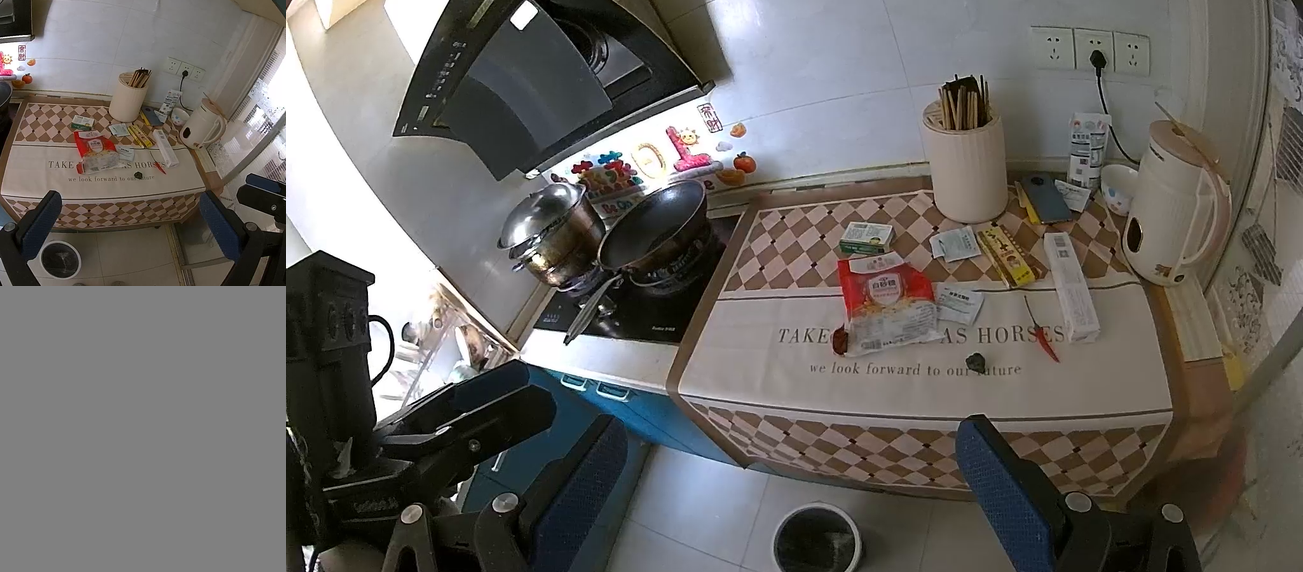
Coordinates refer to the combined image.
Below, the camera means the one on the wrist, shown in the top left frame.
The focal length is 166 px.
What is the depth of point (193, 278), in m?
0.920
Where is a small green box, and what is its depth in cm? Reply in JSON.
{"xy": [82, 122], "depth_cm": 72.5}
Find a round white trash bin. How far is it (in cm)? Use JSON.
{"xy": [60, 259], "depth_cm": 80.5}
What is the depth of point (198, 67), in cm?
79.8
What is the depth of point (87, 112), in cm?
79.1
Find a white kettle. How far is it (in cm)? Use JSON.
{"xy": [203, 128], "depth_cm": 73.3}
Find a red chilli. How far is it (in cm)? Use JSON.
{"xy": [159, 168], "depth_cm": 67.6}
